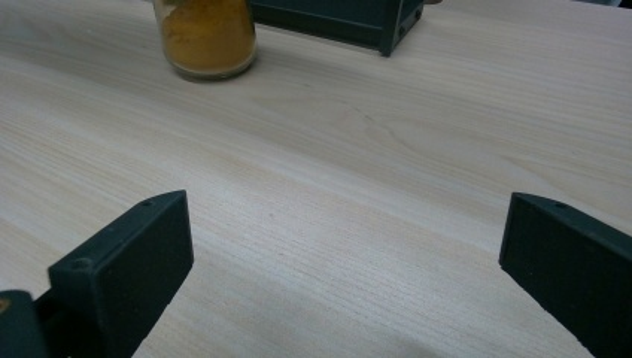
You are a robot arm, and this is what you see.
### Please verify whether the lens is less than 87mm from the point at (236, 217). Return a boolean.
false

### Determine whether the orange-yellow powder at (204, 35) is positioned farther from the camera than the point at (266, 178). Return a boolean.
true

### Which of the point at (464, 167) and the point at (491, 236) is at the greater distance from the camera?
point at (464, 167)

